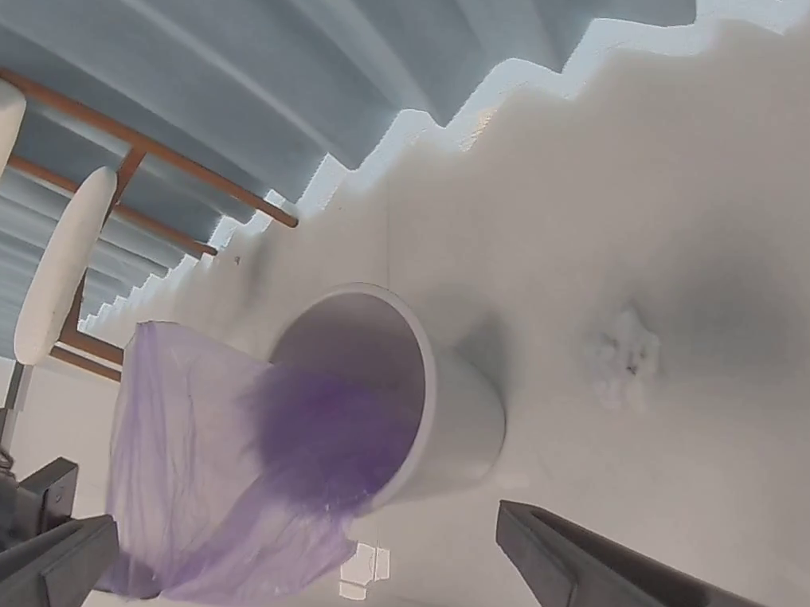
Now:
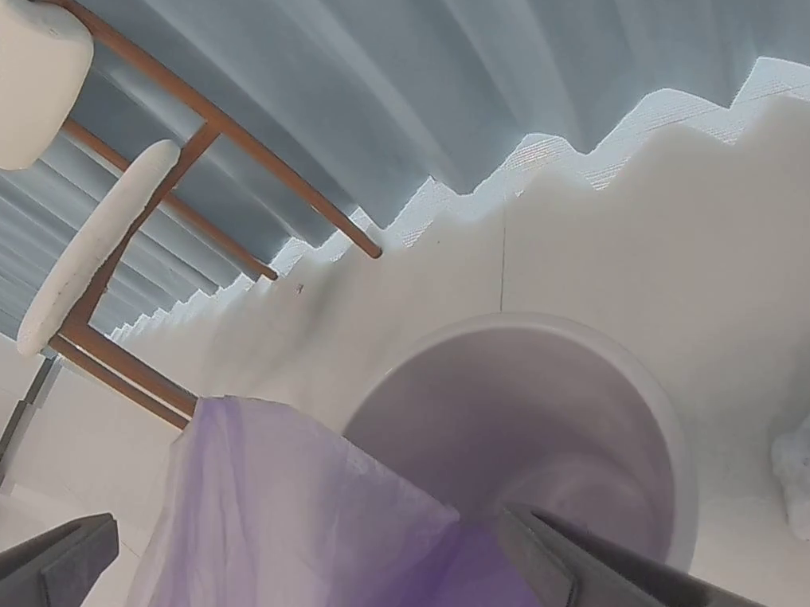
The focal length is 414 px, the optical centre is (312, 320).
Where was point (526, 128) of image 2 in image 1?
[398, 107]
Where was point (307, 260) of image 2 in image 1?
[240, 234]
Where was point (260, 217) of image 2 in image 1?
[194, 205]
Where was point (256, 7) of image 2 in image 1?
[156, 45]
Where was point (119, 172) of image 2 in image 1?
[69, 194]
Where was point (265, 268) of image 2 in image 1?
[205, 246]
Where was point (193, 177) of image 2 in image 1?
[132, 186]
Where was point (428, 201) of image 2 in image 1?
[329, 175]
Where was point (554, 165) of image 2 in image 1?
[426, 134]
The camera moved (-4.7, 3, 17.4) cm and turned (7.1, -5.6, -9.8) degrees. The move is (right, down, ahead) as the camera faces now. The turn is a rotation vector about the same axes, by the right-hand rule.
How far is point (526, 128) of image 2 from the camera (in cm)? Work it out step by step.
Same point in image 1: (398, 107)
Lens distortion: too large to triangulate
Depth: about 59.8 cm
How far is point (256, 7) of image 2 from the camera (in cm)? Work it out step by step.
Same point in image 1: (156, 45)
Lens distortion: too large to triangulate
Depth: about 52.7 cm
